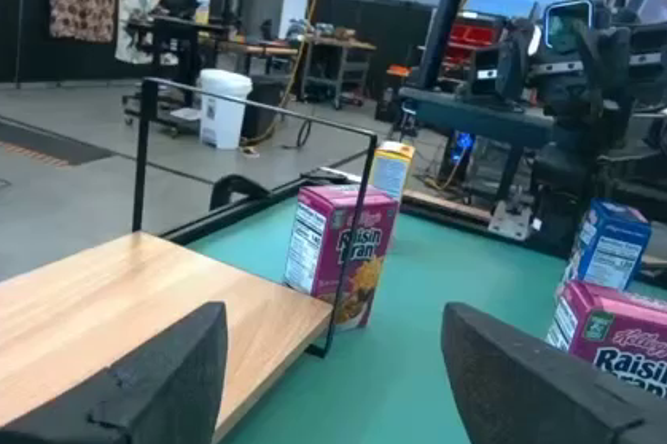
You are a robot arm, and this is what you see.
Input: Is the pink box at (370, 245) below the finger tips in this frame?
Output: No.
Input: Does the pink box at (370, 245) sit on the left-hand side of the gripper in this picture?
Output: No.
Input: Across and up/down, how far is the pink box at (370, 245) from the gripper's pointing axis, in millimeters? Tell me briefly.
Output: The gripper should go 55 millimeters right and 97 millimeters down.
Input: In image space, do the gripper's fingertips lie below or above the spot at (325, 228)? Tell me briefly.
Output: In the picture, the gripper's fingertips are below the spot at (325, 228).
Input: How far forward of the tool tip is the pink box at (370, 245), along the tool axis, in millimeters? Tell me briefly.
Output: 298 millimeters more.
